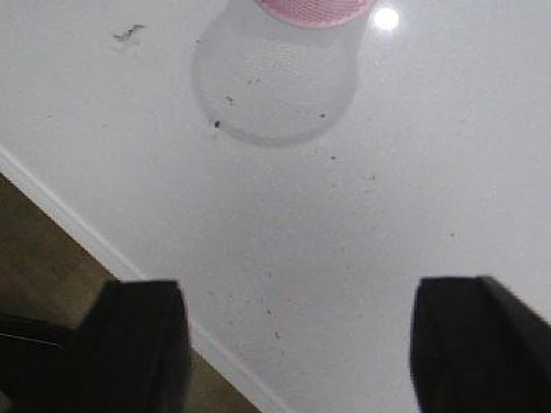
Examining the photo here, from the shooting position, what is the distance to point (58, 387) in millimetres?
88

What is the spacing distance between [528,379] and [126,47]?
0.33 m

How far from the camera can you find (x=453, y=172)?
36.3 cm

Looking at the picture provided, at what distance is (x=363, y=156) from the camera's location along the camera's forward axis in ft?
1.20

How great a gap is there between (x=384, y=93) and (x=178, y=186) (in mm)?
126

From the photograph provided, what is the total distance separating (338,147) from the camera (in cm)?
36.5

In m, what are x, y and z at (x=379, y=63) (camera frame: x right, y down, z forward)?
(0.060, -0.082, 0.380)

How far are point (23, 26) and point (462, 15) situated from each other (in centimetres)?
25.4

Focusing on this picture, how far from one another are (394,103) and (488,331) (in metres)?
0.29

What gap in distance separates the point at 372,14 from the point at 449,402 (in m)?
0.33

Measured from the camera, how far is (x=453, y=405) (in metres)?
0.09

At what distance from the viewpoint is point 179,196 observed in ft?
1.17

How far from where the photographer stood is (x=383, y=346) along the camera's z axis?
1.109ft

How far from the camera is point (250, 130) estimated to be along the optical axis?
0.37m

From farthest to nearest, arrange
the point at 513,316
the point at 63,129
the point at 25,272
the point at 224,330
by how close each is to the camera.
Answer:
the point at 25,272 > the point at 63,129 > the point at 224,330 > the point at 513,316

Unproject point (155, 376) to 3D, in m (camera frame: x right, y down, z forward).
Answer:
(-0.016, 0.022, 0.090)

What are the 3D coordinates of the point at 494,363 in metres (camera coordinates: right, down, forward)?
(0.029, 0.021, 0.092)

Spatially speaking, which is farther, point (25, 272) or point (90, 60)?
point (25, 272)

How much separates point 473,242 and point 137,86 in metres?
0.20

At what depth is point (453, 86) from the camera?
377 mm

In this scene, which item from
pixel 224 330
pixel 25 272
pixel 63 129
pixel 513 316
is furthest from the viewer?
pixel 25 272

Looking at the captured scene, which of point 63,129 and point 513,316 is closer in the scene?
point 513,316

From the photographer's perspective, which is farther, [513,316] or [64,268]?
[64,268]
